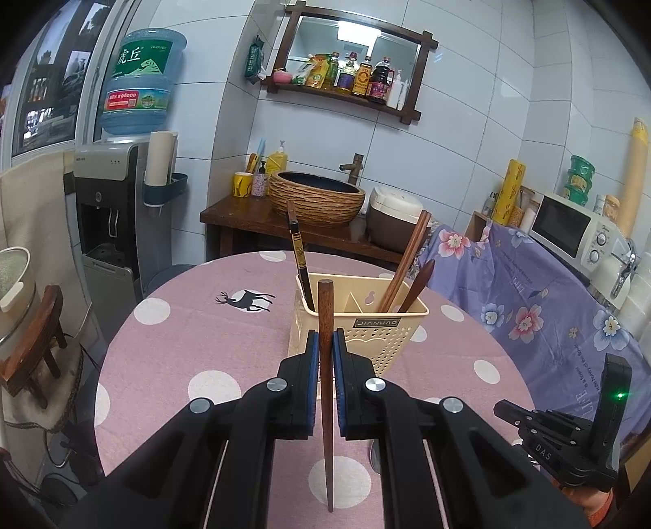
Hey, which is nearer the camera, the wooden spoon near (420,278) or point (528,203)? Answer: The wooden spoon near (420,278).
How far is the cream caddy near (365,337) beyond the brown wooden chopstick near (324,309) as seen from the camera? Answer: 14.4 cm.
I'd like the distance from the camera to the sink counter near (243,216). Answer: 85.0 cm.
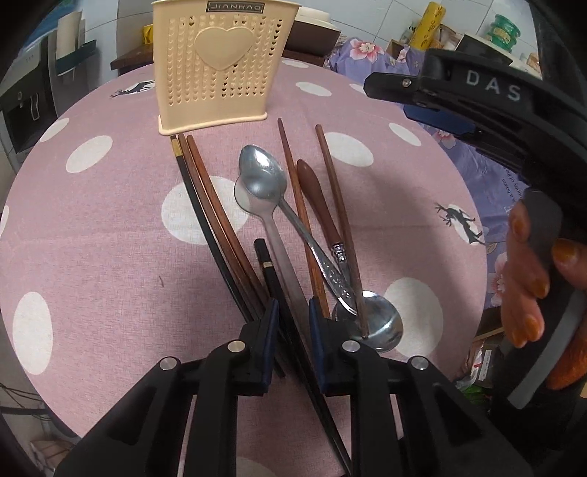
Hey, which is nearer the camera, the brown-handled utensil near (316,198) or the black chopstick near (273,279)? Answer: The black chopstick.
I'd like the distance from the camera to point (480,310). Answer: 18.1 cm.
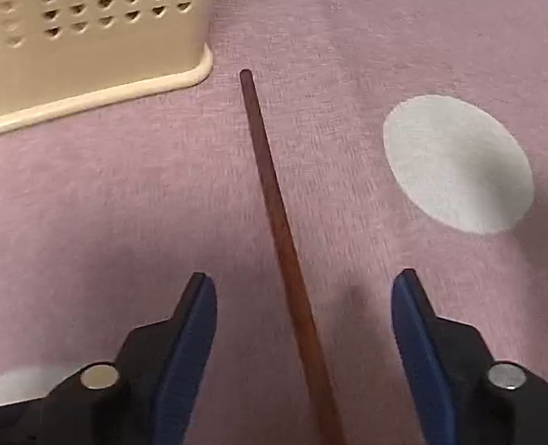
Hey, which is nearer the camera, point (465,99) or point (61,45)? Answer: Point (61,45).
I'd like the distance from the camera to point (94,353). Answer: 13.4 cm.
